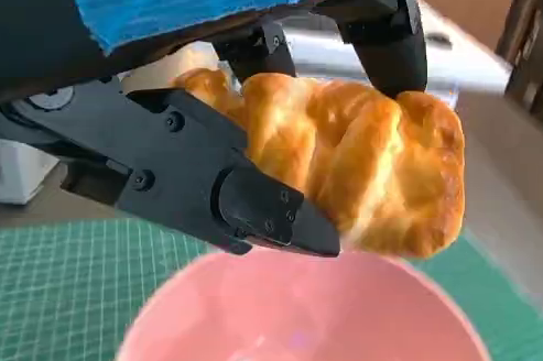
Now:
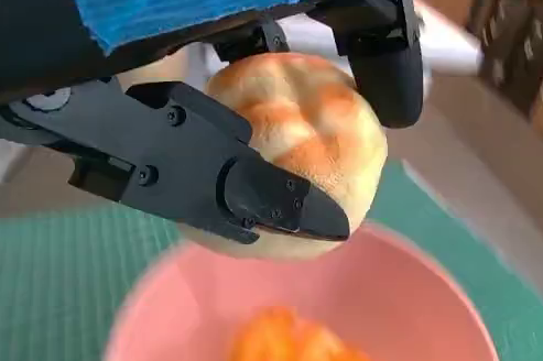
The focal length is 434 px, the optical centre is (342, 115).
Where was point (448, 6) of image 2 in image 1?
[479, 28]
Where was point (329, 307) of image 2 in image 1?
[334, 324]
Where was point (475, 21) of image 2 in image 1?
[507, 45]
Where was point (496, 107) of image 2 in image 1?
[527, 129]
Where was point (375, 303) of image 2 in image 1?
[378, 322]
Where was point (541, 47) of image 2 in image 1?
out of view
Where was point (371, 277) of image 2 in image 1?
[376, 297]
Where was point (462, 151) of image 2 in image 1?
[489, 173]
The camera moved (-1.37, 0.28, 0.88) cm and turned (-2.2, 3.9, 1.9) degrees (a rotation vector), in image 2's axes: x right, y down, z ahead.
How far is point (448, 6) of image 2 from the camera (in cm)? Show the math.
In image 1: (479, 28)
Lens distortion: small
Without the rotation = (479, 28) rotated by (2.2, -3.9, -1.9) degrees = (445, 8)
Disparity in x = 445 − 448 = -3 px, too small to triangulate
Depth ≈ 341.4 cm
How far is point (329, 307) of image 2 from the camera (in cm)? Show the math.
In image 1: (334, 324)
Lens distortion: small
Without the rotation = (334, 324) rotated by (2.2, -3.9, -1.9) degrees = (311, 305)
Disparity in x = 311 − 329 = -18 px
Pixels from centre = 311 − 342 = -31 px
Depth = (focal length × move right − pixels from centre × move ahead) ÷ disparity = (434 × (-1.37) − (-31) × 0.88) ÷ (-18) = (-594.58 − (-27.28)) ÷ (-18) = -567.3 ÷ (-18) = 31.5 cm
